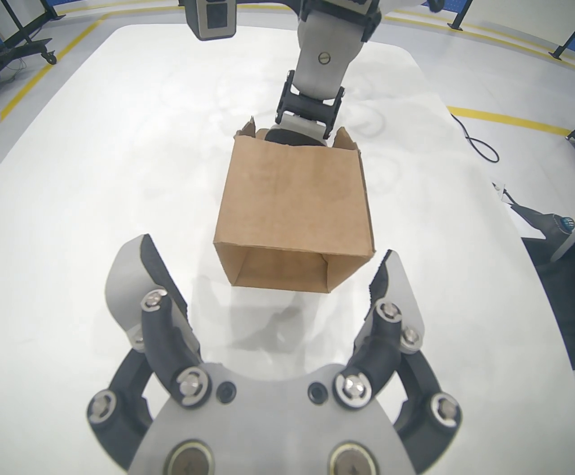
more remote of the spot at pixel (65, 211) and the hollow tube at pixel (291, 202)	the spot at pixel (65, 211)
more remote of the spot at pixel (331, 39) and the spot at pixel (308, 412)	the spot at pixel (331, 39)
more remote of the spot at pixel (201, 9) and the spot at pixel (149, 375)	the spot at pixel (201, 9)
more remote of the spot at pixel (179, 328) and the spot at pixel (305, 92)	the spot at pixel (305, 92)
Euclidean distance the spot at pixel (179, 328) to the hollow tube at pixel (291, 202)	76 mm
distance between the spot at pixel (201, 9) and the spot at pixel (305, 92)	95 mm
